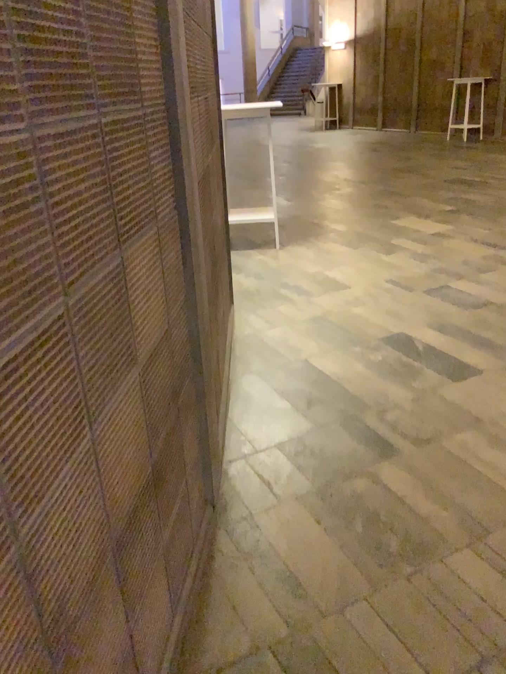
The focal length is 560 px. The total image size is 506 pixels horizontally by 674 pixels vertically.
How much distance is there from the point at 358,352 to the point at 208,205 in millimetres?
1108

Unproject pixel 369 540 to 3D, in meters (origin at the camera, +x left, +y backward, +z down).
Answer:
(-0.38, -1.79, 0.67)

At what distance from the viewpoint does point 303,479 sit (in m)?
2.08

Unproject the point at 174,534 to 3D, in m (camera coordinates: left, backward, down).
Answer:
(0.21, -1.54, 0.56)

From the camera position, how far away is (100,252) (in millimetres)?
1005

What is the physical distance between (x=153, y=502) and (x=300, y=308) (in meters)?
2.42

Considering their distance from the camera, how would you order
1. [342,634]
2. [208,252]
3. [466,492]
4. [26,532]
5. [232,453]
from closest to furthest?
1. [26,532]
2. [342,634]
3. [466,492]
4. [232,453]
5. [208,252]

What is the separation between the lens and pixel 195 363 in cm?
174

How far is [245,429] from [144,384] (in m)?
1.19

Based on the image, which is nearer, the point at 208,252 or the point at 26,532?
the point at 26,532

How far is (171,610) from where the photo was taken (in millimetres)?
1490

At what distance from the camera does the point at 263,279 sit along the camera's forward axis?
418cm

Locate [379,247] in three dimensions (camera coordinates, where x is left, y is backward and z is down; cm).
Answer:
(-107, -470, -69)

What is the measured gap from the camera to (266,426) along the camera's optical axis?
2.40 meters

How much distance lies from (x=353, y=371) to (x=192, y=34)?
178 cm

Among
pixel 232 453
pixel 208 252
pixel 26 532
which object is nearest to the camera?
pixel 26 532

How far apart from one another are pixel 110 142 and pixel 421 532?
151cm

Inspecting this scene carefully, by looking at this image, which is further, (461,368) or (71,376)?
(461,368)

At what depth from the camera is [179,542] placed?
5.19ft

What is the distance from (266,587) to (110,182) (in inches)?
48.6

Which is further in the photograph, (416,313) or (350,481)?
(416,313)

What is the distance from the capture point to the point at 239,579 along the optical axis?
5.50 ft

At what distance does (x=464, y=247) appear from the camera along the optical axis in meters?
4.56
